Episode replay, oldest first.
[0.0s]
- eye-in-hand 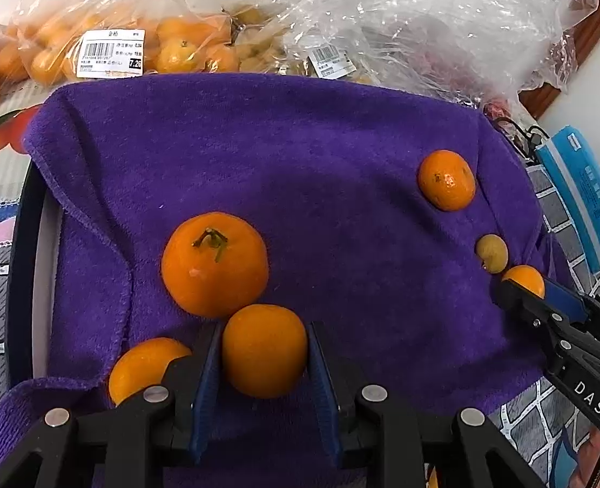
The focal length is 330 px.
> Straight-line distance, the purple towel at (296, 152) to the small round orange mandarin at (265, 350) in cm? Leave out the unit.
13
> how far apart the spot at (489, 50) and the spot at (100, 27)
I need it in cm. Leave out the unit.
30
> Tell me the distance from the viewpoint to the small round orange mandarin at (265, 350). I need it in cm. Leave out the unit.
10
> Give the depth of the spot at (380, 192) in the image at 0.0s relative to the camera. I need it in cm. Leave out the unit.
20
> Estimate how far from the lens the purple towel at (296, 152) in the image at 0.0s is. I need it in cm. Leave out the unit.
20
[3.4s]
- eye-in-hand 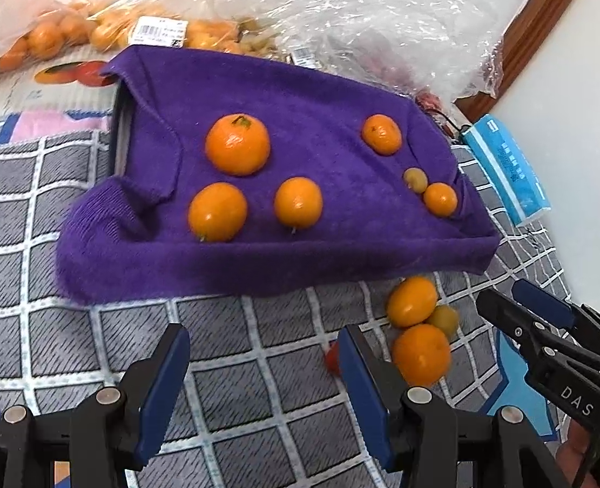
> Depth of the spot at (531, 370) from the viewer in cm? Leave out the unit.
12
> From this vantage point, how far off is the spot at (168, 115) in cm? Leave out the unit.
23
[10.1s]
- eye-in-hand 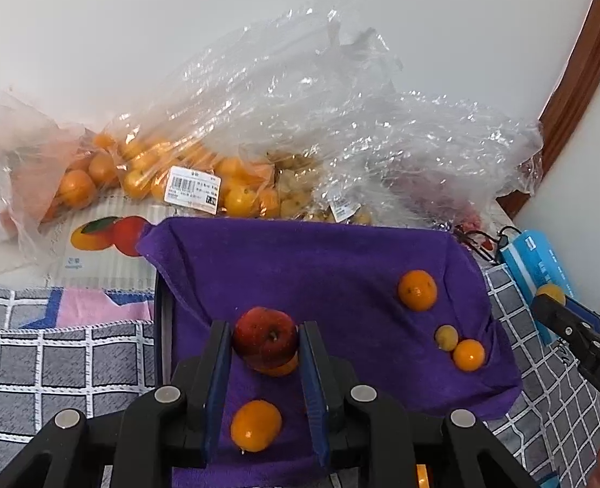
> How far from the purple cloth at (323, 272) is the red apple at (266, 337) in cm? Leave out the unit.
21
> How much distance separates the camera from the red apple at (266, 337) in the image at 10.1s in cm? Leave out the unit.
11
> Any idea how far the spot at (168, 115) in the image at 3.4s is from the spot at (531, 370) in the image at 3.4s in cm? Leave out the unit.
29
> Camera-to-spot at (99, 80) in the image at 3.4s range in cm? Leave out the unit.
23
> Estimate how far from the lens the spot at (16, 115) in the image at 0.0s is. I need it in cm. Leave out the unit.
16
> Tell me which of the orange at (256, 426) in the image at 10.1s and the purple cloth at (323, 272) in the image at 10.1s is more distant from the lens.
purple cloth
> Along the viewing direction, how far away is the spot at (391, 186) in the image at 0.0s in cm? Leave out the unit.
21
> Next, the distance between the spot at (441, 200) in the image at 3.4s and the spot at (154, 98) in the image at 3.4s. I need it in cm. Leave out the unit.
26
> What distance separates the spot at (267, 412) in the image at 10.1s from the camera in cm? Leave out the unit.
19
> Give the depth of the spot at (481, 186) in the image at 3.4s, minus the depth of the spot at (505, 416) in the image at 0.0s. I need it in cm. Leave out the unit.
23
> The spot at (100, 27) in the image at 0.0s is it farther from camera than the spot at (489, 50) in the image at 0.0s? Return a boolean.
false
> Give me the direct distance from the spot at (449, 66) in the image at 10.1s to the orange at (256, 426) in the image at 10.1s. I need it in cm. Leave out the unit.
48
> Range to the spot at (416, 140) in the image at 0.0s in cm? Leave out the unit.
23
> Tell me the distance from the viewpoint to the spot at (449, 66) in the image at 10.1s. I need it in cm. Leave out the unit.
39
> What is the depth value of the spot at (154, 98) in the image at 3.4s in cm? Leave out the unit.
23
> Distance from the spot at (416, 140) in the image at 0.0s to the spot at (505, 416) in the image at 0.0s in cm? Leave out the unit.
20
